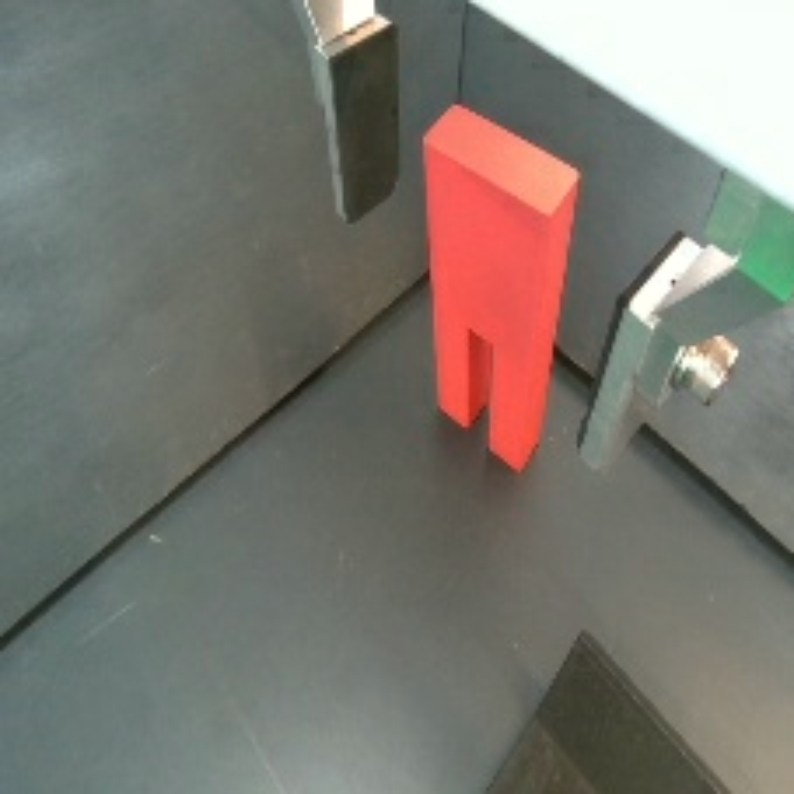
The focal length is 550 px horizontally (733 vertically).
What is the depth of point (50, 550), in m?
0.286
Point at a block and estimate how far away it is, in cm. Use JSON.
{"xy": [501, 211], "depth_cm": 22.7}
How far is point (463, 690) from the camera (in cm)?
27.4
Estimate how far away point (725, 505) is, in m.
0.323
